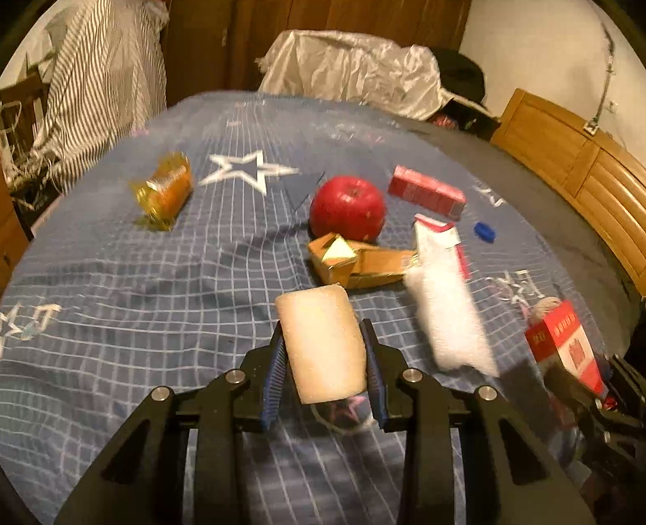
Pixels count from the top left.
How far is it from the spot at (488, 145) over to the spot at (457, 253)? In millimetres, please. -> 1501
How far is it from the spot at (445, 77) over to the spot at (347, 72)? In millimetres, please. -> 704
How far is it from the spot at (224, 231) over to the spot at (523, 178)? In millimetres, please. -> 1247
